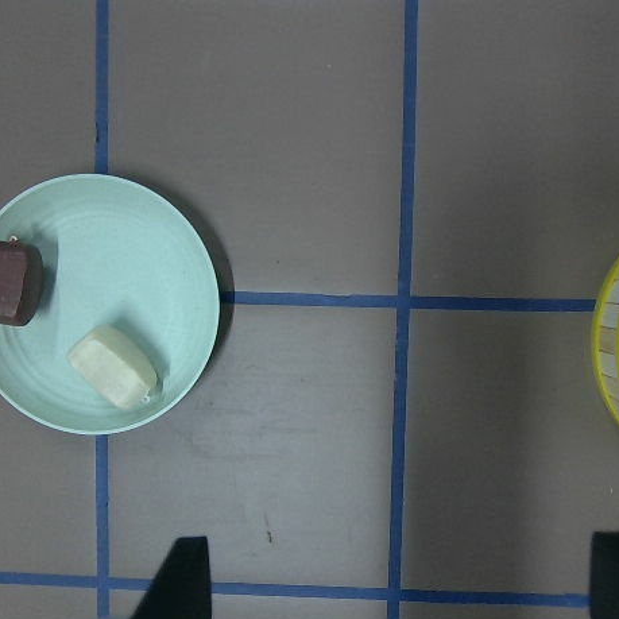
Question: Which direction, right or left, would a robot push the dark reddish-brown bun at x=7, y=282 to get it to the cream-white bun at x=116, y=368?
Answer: right

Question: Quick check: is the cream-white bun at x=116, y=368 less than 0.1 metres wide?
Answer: yes

